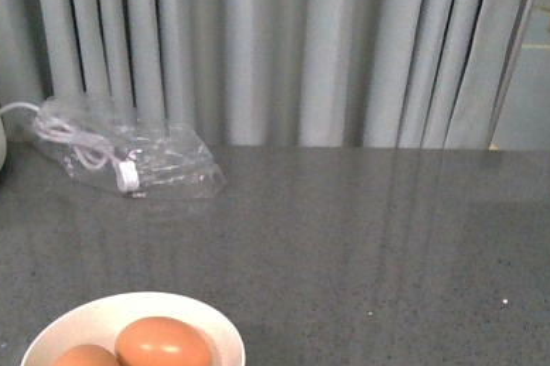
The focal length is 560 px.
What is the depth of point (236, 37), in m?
0.658
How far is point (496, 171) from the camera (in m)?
0.648
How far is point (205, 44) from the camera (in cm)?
66.4
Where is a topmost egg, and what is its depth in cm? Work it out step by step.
Pixel: (160, 349)
Edges: (115, 347), (211, 353)
Span in the image = √((211 - 115)² + (353 - 347)²) = 96 px
Real span ≈ 5.6 cm
Distance from the camera = focal length × real span / span in the image = 560 × 5.6 / 96 = 32.7 cm
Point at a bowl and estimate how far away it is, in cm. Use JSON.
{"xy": [98, 321], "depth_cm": 34.1}
